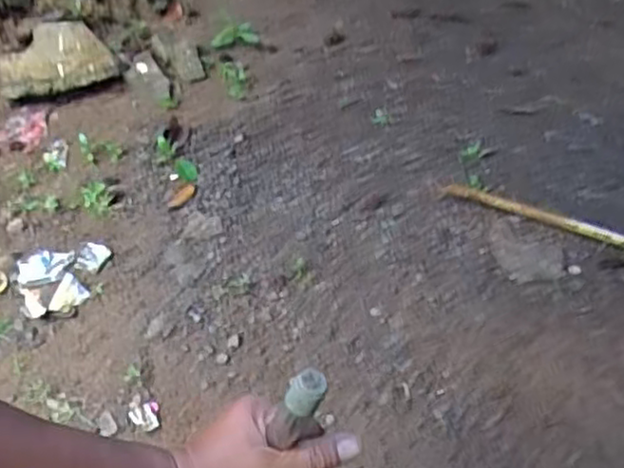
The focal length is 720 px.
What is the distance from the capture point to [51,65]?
1.758 meters

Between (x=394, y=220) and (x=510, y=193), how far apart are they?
0.246m

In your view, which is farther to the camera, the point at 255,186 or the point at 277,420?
the point at 255,186

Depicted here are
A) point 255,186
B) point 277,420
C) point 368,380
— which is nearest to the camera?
point 277,420

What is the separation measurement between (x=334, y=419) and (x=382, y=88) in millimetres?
936

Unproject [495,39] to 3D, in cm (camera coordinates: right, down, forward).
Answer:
(45.9, -50.1, 199.1)

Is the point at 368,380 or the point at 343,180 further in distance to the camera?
the point at 343,180

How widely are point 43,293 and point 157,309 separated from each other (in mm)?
236

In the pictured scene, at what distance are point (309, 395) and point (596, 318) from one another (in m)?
1.202

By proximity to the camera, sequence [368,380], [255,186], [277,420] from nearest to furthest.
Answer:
[277,420] → [368,380] → [255,186]

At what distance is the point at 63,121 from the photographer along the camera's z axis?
5.889 feet

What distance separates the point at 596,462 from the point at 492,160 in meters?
0.711

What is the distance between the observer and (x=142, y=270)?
1.459m

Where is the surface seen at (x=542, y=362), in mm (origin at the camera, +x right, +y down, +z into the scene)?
(406, 233, 1376)

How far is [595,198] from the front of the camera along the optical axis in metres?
1.630

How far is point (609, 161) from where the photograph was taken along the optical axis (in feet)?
5.546

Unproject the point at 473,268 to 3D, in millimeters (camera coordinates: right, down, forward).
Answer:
(309, 70, 1490)

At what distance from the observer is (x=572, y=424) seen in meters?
1.300

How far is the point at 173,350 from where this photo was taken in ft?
4.370

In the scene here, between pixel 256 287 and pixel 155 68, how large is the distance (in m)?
0.768

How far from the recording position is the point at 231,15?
212.0 cm

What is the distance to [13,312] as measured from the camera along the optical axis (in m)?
1.356

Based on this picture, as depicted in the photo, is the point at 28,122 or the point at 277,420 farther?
the point at 28,122
